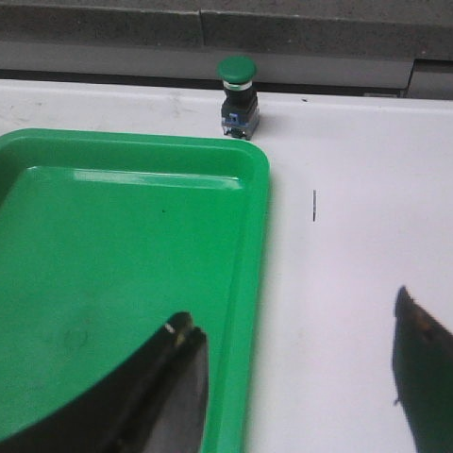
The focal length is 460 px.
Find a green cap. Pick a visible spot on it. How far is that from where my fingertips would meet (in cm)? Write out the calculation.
Where the fingertips would meet: at (299, 343), depth ≈ 11.7 cm
Green cap: at (235, 70), depth ≈ 43.8 cm
Ahead = object depth − fingertip depth = 43.8 − 11.7 = 32.1 cm
Right of the fingertips ≈ -5.2 cm
Down from the fingertips ≈ -16.8 cm
Total distance = √(ahead² + right² + down²) = √(32.1² + (-5.2)² + (-16.8)²) = 36.6 cm
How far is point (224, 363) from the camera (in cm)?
31.5
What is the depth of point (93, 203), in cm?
42.4
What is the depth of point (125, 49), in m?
0.504
